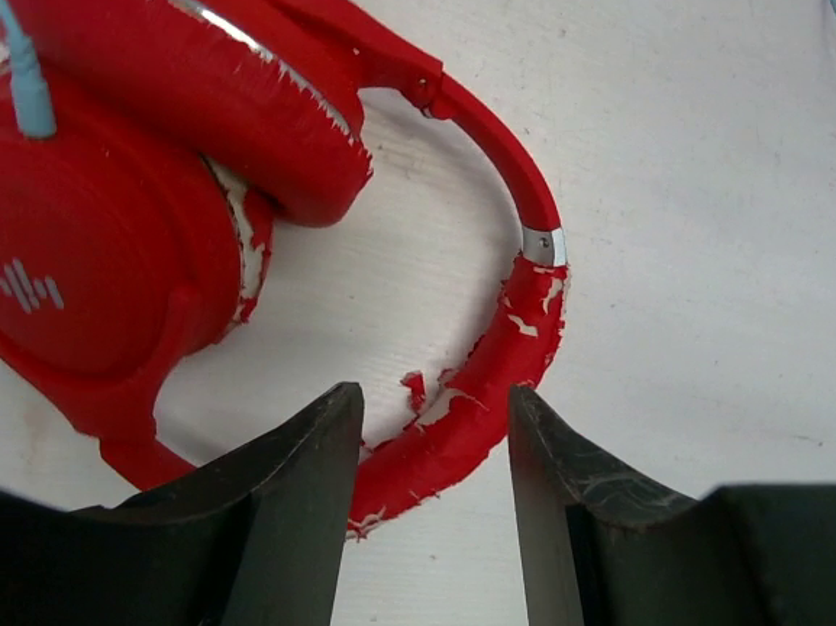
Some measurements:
Which way should the headphones located at column 207, row 105 slide to get farther from the centre of the photo, left or right?
(A) left
(B) right
Answer:
(A)
On which side should I place a label so it sits over the headphones located at column 207, row 105, right or left?
(A) right
(B) left
Answer:
(B)
